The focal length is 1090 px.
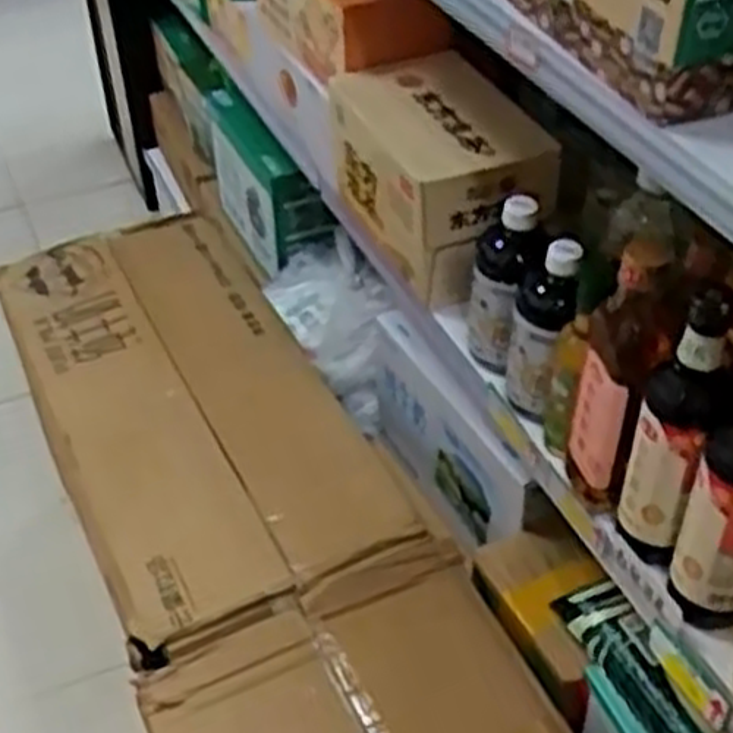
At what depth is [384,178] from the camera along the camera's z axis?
115.9 centimetres

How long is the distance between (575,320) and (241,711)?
45.4 centimetres

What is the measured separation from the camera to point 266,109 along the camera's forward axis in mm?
1438

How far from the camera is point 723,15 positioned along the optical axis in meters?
0.645

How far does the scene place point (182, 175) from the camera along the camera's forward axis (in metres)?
2.033

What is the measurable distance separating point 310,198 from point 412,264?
0.485 meters

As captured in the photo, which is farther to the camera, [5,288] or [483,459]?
[5,288]

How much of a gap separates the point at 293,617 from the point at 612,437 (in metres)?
0.363

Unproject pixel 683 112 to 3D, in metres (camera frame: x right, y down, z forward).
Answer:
(0.200, -0.160, 0.684)

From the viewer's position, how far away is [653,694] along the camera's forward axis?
91.2 cm

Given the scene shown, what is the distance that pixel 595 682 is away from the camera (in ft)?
3.165

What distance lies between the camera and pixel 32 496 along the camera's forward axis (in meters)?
1.839

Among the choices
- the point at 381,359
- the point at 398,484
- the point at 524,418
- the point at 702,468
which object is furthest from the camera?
the point at 381,359

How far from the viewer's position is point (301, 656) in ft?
3.267

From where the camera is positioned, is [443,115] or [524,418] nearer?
[524,418]

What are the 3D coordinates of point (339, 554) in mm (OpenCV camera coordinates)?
(-27, 191, 1104)

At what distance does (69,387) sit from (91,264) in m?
0.183

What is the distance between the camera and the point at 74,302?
4.620 ft

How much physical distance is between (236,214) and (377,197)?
598 mm

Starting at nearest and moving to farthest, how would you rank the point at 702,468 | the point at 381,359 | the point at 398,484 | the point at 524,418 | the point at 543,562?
the point at 702,468, the point at 524,418, the point at 543,562, the point at 398,484, the point at 381,359

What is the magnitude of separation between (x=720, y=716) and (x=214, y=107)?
4.172ft

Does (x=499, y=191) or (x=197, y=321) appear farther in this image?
(x=197, y=321)

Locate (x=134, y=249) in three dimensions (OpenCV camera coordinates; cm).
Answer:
(-30.6, -15.3, 145.6)
